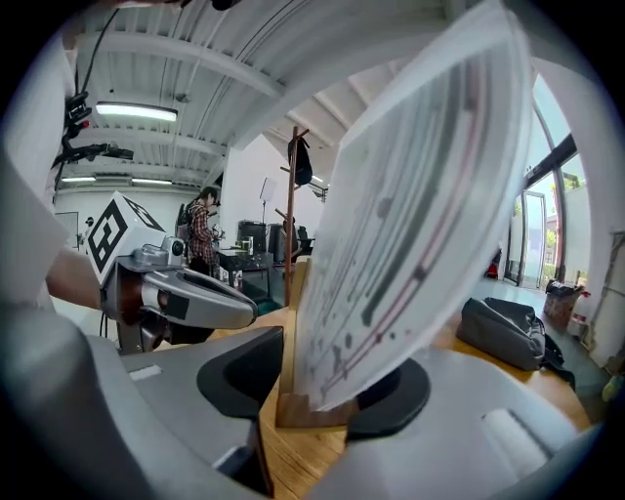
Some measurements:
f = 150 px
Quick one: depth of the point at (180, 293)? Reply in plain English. Depth: 9cm.
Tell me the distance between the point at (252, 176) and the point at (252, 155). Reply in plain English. My estimate is 44cm.
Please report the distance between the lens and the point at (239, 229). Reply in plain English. It's about 272cm away.
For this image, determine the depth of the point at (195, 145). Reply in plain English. Approximately 200cm.
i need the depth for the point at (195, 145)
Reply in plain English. Maybe 199cm.
